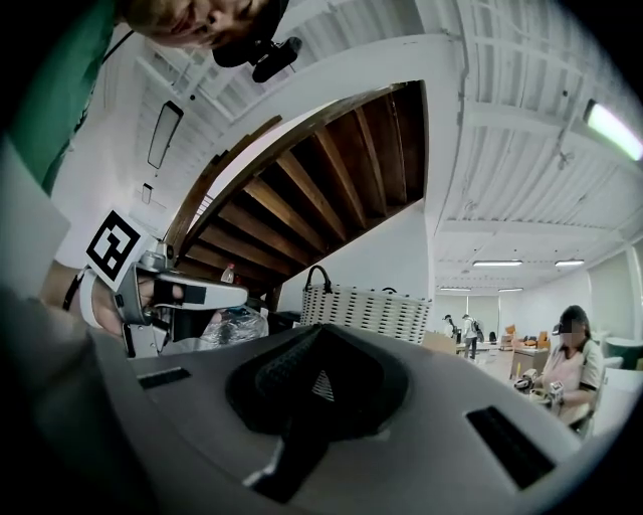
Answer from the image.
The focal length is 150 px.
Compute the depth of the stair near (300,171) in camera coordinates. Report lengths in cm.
Its depth is about 100cm.

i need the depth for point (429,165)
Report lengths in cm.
Its depth is about 102cm.

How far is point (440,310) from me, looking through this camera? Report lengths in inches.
Roughly 160in from the viewpoint.

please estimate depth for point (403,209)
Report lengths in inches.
Looks like 64in.

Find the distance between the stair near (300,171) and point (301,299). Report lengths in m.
approx 1.46m

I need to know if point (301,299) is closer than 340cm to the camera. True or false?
True.

